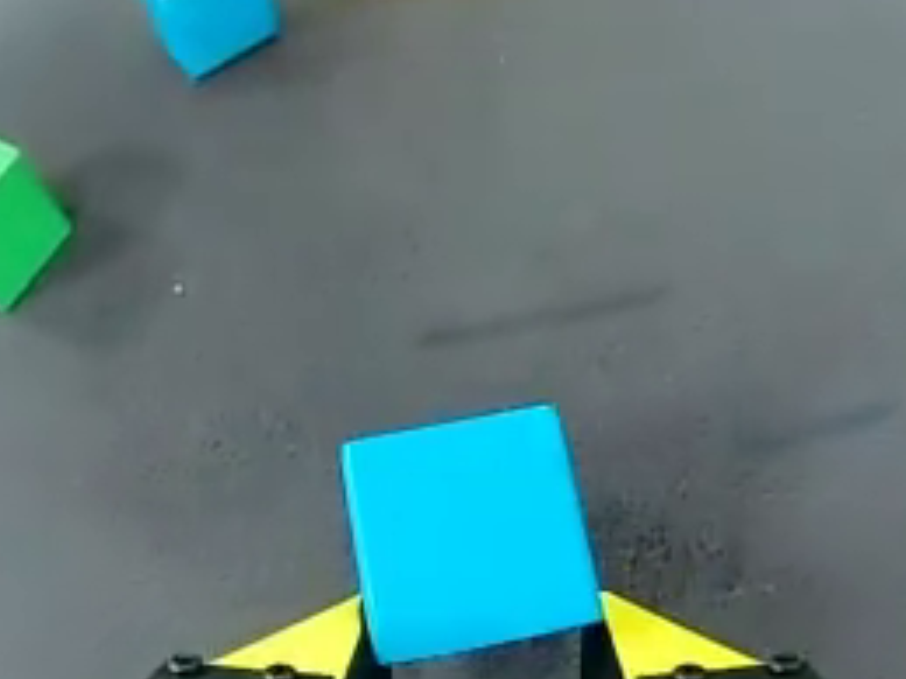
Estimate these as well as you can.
Q1. Grasp planning: width of the small solid blue cube at <470, 537>?
(A) 0.9 cm
(B) 3.2 cm
(C) 6.0 cm
(D) 1.7 cm
A1. (B)

Q2. The small solid blue cube at <470, 537> — depth?
(A) 15.2 cm
(B) 10.1 cm
A2. (B)

